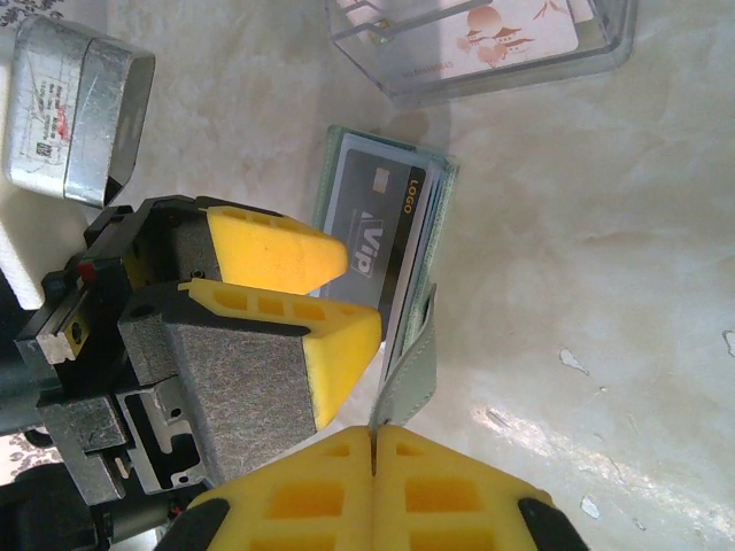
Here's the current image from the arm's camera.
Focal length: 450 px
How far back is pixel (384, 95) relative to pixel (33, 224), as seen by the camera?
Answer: 9.5cm.
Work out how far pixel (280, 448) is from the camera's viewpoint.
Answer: 13.5cm.
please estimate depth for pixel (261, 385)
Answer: 12.4cm.
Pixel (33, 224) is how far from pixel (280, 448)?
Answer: 9.9cm.
